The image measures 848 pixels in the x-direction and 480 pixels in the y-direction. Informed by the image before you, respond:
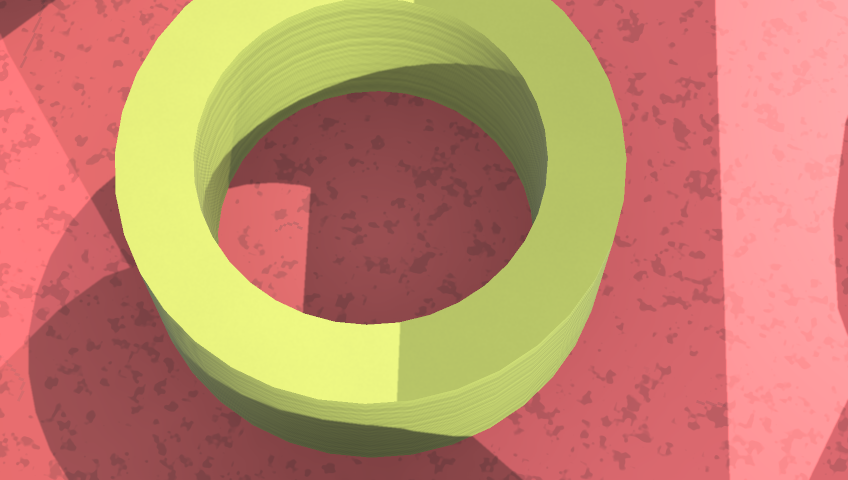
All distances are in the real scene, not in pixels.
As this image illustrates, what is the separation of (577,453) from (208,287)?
9.7cm

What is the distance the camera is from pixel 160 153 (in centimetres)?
36.4

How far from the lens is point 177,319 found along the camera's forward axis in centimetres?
35.1

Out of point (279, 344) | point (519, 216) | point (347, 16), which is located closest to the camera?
point (279, 344)

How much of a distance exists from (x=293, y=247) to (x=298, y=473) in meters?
0.06

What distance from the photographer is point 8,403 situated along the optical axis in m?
0.39

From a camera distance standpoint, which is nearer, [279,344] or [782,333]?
[279,344]

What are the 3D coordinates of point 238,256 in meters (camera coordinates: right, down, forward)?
(-0.044, 0.004, 0.407)

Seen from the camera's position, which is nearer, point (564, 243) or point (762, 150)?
point (564, 243)

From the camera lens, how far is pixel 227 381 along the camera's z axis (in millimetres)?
365

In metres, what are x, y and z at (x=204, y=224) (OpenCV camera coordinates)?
(-0.046, -0.003, 0.359)

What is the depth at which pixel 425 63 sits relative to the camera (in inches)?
15.89

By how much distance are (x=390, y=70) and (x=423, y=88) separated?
1.1 cm

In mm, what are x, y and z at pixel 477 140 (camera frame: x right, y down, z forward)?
(13, -24, 418)

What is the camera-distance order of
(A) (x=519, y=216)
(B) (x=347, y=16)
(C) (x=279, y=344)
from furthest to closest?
1. (A) (x=519, y=216)
2. (B) (x=347, y=16)
3. (C) (x=279, y=344)

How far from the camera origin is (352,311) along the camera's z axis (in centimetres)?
40.3

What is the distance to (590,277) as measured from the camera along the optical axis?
355mm

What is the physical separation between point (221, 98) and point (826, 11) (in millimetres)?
158

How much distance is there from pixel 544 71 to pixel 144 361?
116mm

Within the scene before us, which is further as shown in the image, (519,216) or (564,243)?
(519,216)

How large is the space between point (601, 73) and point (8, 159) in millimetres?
148

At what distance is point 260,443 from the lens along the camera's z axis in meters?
0.39

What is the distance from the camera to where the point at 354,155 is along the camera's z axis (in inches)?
16.40
